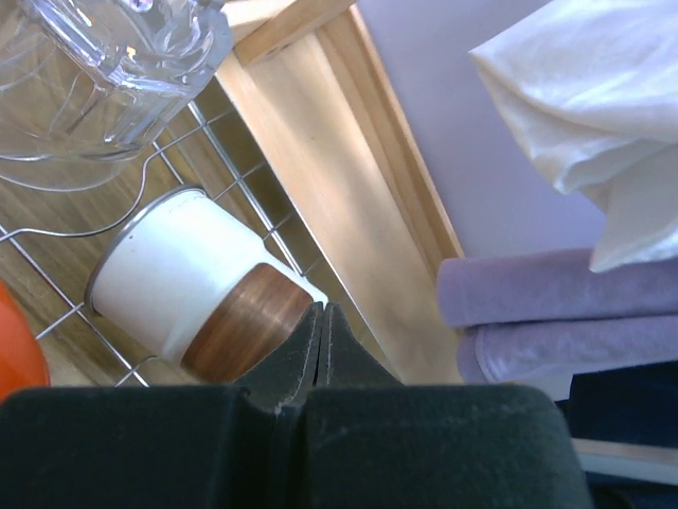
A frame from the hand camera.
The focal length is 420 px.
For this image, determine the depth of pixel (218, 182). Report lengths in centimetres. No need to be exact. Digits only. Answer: 30
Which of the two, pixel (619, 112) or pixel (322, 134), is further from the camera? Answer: pixel (322, 134)
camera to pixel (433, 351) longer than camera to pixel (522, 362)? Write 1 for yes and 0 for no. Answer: 1
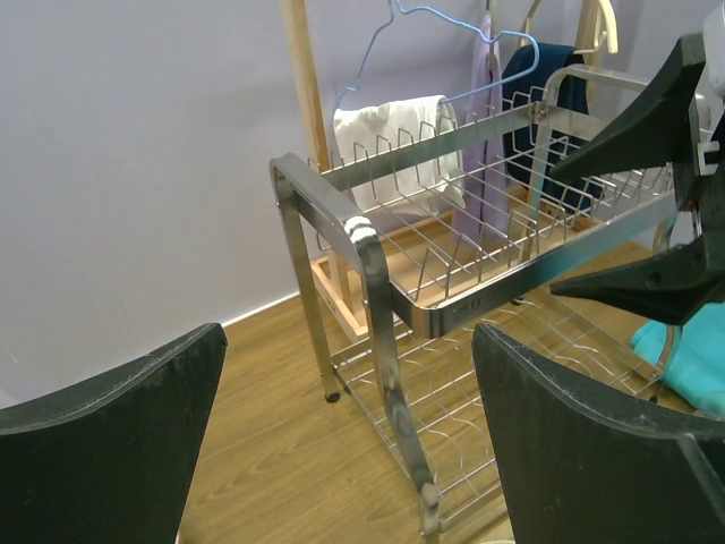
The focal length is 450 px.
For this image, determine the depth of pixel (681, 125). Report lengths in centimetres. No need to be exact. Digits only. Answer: 26
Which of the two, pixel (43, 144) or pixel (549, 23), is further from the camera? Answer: pixel (549, 23)
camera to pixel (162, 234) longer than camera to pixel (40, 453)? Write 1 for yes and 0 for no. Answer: 1
